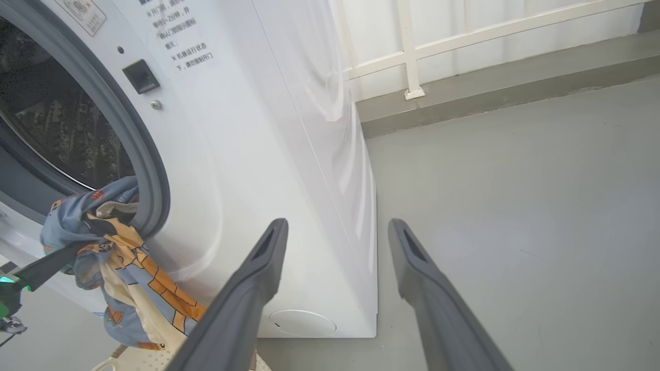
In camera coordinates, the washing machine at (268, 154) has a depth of 189 mm.
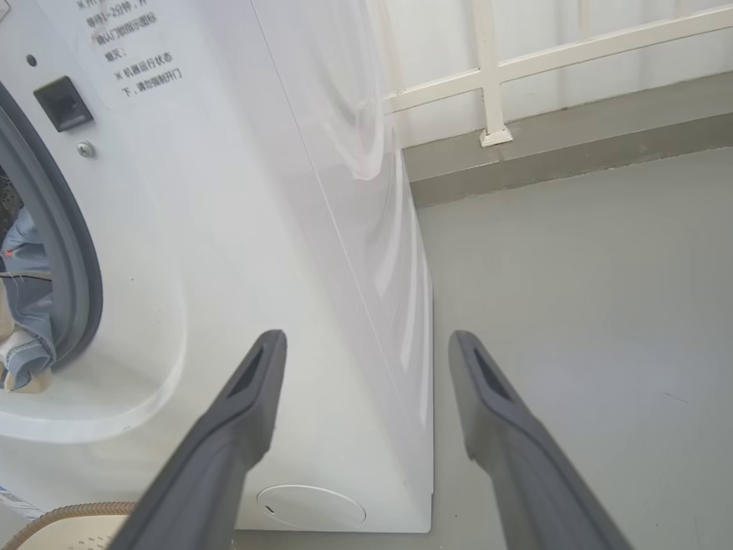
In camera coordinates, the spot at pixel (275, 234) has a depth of 189 mm.
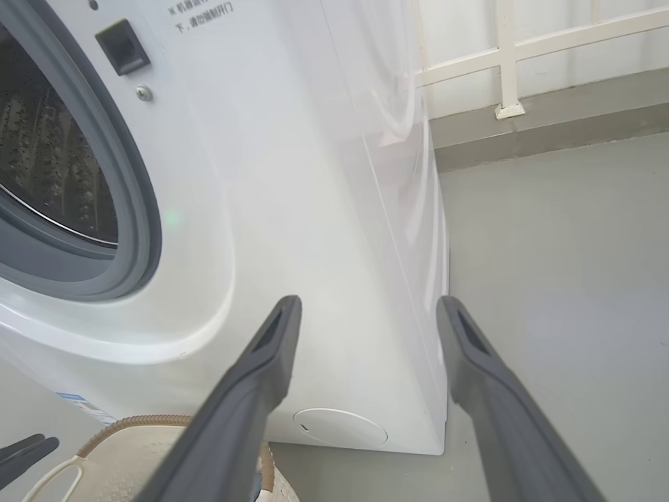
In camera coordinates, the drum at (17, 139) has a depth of 415 mm.
